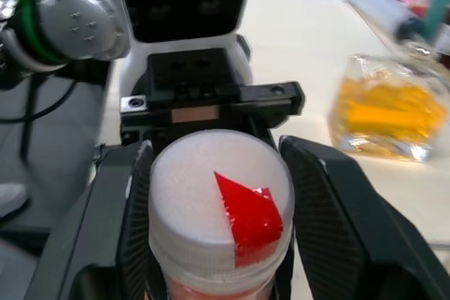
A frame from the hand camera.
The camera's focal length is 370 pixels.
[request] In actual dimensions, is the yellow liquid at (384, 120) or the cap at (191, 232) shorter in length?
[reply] the cap
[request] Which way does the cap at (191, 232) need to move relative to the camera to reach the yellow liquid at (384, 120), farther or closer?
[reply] farther
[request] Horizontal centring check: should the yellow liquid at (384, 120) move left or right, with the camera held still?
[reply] left
